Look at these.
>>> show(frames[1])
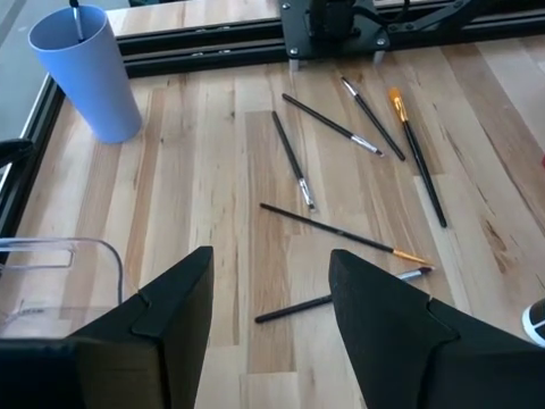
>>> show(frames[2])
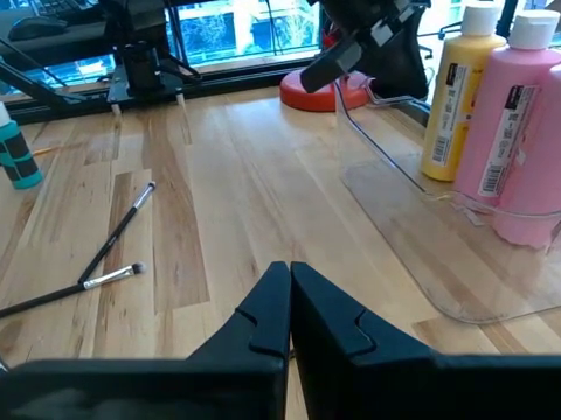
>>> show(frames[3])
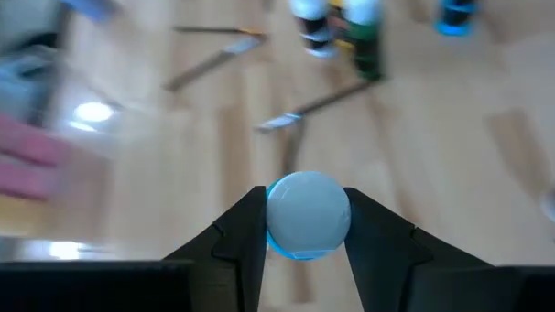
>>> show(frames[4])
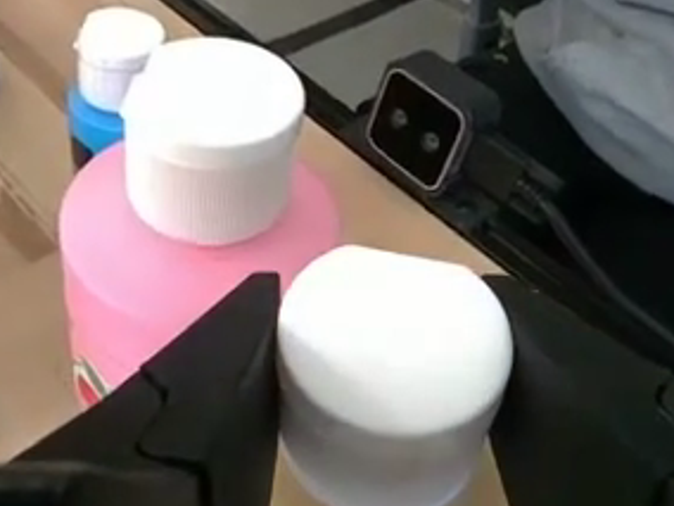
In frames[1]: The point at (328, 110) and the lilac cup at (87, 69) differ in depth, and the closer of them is the lilac cup at (87, 69).
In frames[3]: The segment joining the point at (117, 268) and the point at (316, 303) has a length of 25.4 centimetres.
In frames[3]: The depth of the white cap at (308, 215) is 8.8 centimetres.
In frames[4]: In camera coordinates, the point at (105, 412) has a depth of 6.8 centimetres.
